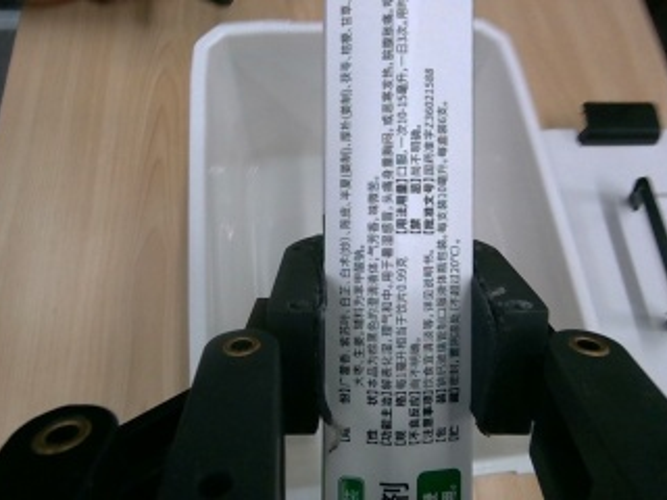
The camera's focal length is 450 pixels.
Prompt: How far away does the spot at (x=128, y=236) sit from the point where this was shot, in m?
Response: The spot at (x=128, y=236) sits about 0.332 m away.

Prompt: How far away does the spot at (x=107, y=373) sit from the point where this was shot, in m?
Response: The spot at (x=107, y=373) sits about 0.299 m away.

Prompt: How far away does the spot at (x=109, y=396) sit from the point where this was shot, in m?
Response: The spot at (x=109, y=396) sits about 0.294 m away.

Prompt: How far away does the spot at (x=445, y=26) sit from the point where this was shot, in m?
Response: The spot at (x=445, y=26) sits about 0.082 m away.

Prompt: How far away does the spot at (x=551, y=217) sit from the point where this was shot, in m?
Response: The spot at (x=551, y=217) sits about 0.216 m away.

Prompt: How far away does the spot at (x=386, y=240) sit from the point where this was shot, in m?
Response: The spot at (x=386, y=240) sits about 0.085 m away.

